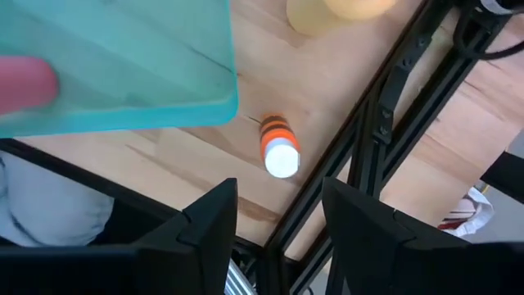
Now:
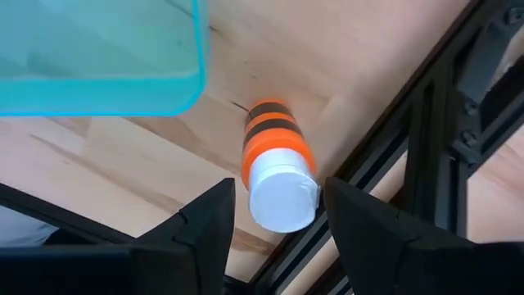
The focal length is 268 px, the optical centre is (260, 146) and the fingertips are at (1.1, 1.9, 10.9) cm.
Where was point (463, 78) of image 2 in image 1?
[381, 96]
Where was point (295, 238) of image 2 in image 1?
[292, 209]
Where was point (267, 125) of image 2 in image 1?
[272, 128]
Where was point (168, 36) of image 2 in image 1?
[212, 80]
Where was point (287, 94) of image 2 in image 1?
[284, 110]
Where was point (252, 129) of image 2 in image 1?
[264, 130]
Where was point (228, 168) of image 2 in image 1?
[249, 161]
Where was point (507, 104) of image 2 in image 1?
[419, 110]
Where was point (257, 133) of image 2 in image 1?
[267, 132]
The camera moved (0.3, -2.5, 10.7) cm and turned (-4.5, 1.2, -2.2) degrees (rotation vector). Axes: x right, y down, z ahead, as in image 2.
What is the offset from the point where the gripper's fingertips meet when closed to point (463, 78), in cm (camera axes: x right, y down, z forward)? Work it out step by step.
Same point in image 1: (381, 96)
Lens distortion: small
Without the rotation = (381, 96) rotated by (4.5, -1.2, 2.2) degrees = (379, 79)
Shift in x = 379 - 463 = -84 px
Pixels from centre = 379 - 260 = 119 px
Depth = (focal length × move right - pixels from centre × move ahead) / shift = (268 × 0.3 - 119 × 10.7) / (-84) = (80.4 - 1273.3) / (-84) = -1192.9 / (-84) = 14.2 cm
Right of the camera ≈ 10.9 cm
Down from the camera ≈ -3.7 cm
From the fingertips = (right, down, depth) - fingertips = (10.9, -3.7, 14.2) - (1.1, 1.9, 10.9) = (9.8, -5.6, 3.3) cm
Between the fingers? no
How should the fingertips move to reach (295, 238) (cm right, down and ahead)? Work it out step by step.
Same point in image 1: (292, 209)
Lens distortion: small
Without the rotation = (292, 209) rotated by (4.5, -1.2, 2.2) degrees = (284, 188)
Shift in y = 188 - 238 = -50 px
Pixels from centre = 188 - 146 = 42 px
Depth = (focal length × move down - pixels from centre × move ahead) / shift = (268 × (-2.5) - 42 × 10.7) / (-50) = (-670 - 449.4) / (-50) = -1119.4 / (-50) = 22.4 cm
Right of the camera = (x - centre x) × depth / focal length = (295 - 260) × 22.4 / 268 = 2.9 cm
Down from the camera = (y - centre y) × depth / focal length = (238 - 146) × 22.4 / 268 = 7.7 cm
From the fingertips = (right, down, depth) - fingertips = (2.9, 7.7, 22.4) - (1.1, 1.9, 10.9) = (1.8, 5.8, 11.5) cm
Between the fingers? no
